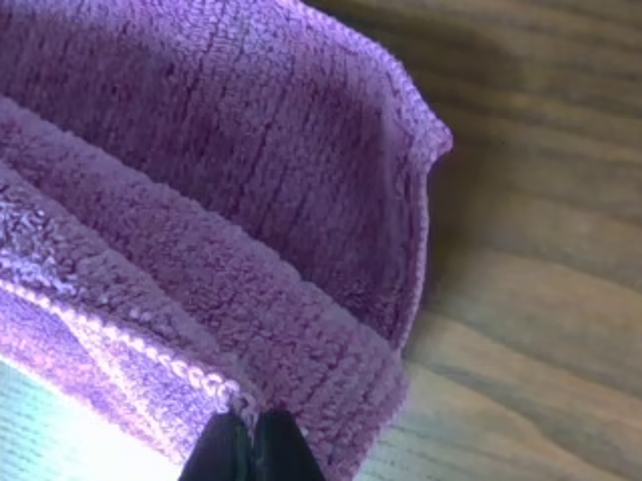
Query: Quick one: depth of point 308,351? Report lengths in cm. Round it. Leave out the unit.
Result: 15
Query: How much distance separates the camera from point 488,125? Report lengths in cm. Round it. Leave out the unit.
Result: 16
Query: Distance of point 439,425 from the lens? Report lengths in cm. Round it. Leave out the unit.
Result: 18
Query: distance from camera to point 566,379? Report lengths in cm. Round it. Leave out the unit.
Result: 17
Query: Please report the distance between the lens and point 33,17. Report lengths in cm. Round it. Leave out the unit.
Result: 17
Query: How far from the camera would you say point 137,99 is? Report lengths in cm. Round it. Leave out the unit.
Result: 17
Query: What is the distance between point 308,351 and point 488,125, measured point to point? Report lengths in cm. Round it. Leave out the unit.
Result: 7
Query: Between point 33,17 and point 439,425, what's the distance? Report lengths in cm. Round it. Leave out the unit.
Result: 16
